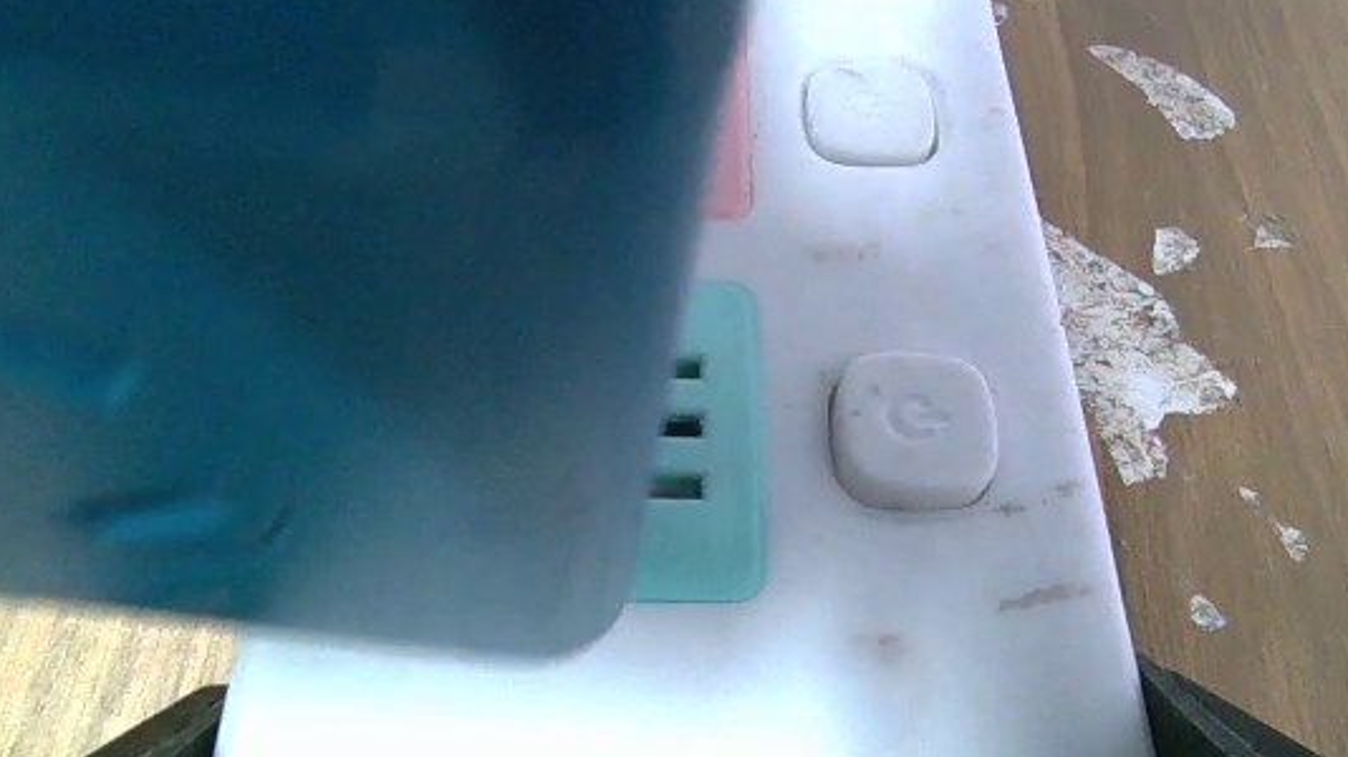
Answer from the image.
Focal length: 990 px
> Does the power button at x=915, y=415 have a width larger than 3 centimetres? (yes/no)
no
